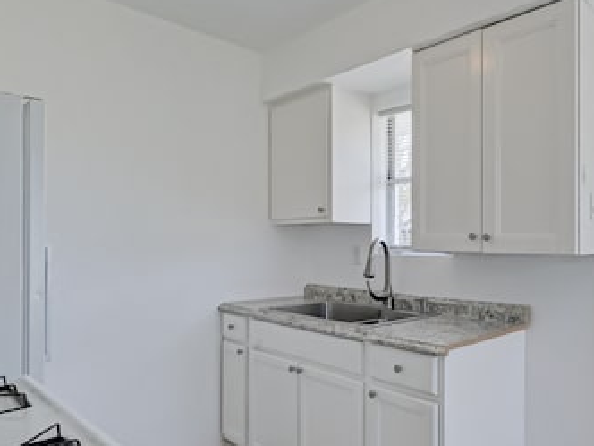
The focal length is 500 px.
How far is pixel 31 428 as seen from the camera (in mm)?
1303

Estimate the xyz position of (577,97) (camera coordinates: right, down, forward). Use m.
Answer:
(1.01, -0.45, 1.62)

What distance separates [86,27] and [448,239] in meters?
2.06

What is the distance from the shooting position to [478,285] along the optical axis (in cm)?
232

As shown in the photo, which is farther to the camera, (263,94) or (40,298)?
(263,94)

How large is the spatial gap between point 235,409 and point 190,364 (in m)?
0.36

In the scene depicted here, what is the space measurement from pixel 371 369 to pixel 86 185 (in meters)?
1.66

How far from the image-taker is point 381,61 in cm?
242

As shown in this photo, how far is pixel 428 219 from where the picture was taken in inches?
85.8

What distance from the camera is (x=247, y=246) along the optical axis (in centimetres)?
323

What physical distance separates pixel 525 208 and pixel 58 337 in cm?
220

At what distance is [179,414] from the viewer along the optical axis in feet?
9.74

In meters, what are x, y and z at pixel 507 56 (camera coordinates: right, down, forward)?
(0.84, -0.66, 1.83)

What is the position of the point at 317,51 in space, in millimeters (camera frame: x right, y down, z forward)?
(132, -970, 2788)

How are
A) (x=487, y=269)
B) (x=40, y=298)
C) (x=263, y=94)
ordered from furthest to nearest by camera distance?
(x=263, y=94) → (x=487, y=269) → (x=40, y=298)

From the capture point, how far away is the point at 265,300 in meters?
3.26

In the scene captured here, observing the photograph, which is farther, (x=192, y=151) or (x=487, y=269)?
(x=192, y=151)

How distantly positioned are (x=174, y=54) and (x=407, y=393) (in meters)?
2.21

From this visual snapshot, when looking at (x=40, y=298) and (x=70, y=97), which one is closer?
(x=40, y=298)

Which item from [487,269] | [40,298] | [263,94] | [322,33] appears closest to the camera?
[40,298]

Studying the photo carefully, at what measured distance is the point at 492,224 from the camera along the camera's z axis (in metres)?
1.90

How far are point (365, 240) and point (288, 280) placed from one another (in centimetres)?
66

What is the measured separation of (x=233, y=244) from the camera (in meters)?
3.17
